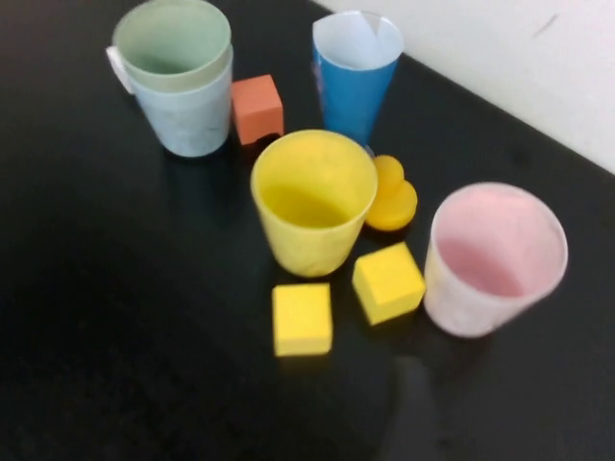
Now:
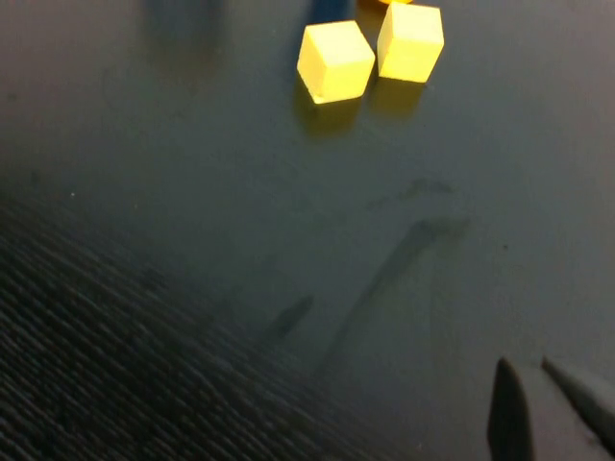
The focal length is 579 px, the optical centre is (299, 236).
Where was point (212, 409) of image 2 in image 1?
out of view
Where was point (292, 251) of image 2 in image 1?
out of view
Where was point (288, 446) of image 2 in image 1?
out of view
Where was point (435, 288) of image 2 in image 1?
out of view
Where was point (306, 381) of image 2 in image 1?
out of view
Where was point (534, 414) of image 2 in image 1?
on the gripper
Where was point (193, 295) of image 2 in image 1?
out of view
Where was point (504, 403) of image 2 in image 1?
on the gripper
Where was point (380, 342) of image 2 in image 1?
out of view
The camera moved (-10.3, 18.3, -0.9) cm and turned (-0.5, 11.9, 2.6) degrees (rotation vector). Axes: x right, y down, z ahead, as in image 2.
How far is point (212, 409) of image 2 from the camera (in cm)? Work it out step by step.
Same point in image 1: out of view, so can't triangulate
Depth ≈ 26.9 cm
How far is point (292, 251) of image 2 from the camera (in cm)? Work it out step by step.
Same point in image 1: out of view, so can't triangulate
Depth ≈ 32.7 cm
